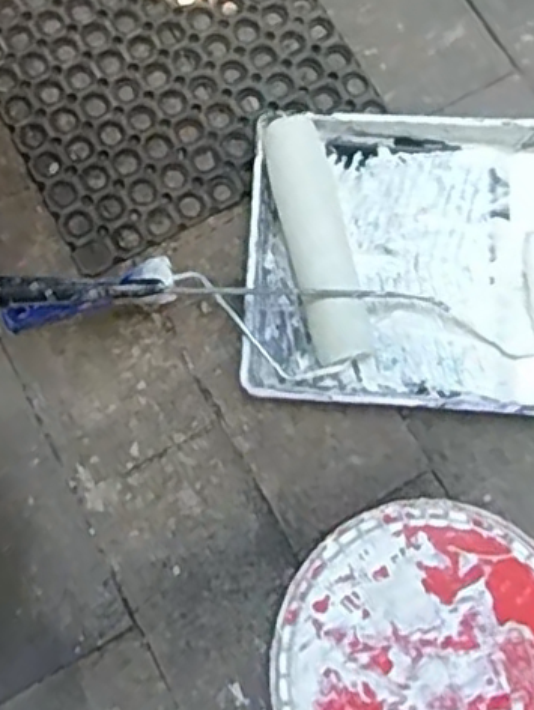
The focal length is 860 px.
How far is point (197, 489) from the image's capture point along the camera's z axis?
0.832 meters

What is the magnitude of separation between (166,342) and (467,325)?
0.291 metres

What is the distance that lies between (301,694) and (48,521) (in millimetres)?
269

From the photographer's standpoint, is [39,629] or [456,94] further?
[456,94]

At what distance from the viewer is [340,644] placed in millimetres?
804

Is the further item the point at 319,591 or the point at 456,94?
the point at 456,94

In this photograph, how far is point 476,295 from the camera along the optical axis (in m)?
0.854

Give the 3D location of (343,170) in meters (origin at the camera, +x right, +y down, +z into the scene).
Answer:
(0.077, -0.186, 0.859)

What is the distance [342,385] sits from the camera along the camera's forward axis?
0.824 meters

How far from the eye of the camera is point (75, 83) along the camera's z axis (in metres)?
0.867

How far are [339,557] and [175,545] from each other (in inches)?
5.88

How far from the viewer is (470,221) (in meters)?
0.864

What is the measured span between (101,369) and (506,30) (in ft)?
1.867

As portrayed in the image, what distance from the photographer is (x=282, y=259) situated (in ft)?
2.767

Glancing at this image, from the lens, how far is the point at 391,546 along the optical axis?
2.706 feet

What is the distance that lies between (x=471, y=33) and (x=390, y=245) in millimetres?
272

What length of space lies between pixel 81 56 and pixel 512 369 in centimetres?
53.8

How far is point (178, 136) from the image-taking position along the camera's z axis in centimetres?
86.7

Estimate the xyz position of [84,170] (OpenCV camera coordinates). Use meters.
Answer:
(-0.185, -0.187, 0.855)

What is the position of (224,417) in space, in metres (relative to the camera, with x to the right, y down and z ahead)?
(-0.041, 0.057, 0.841)

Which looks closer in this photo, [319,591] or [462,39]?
[319,591]
